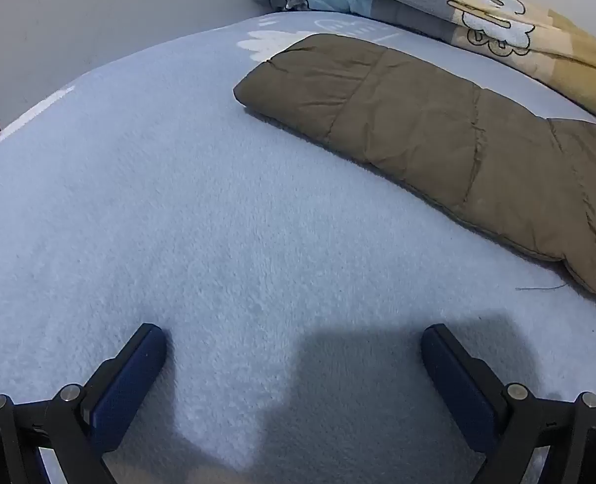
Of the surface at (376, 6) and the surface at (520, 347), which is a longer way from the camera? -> surface at (376, 6)
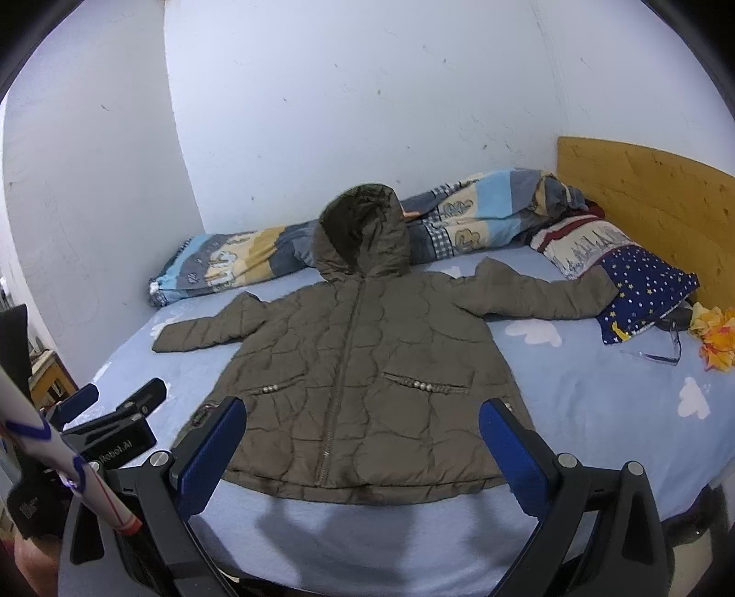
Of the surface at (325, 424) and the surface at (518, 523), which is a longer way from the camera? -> surface at (325, 424)
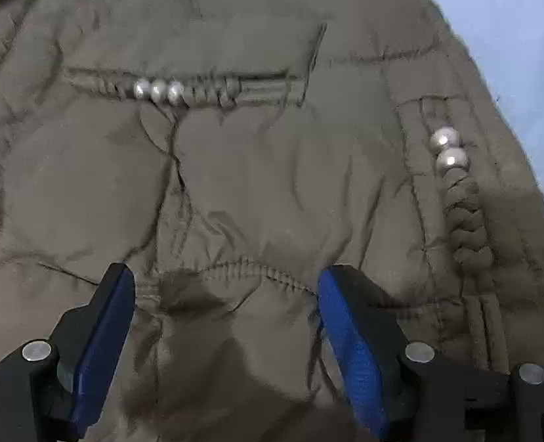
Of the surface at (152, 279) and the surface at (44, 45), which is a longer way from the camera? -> surface at (44, 45)
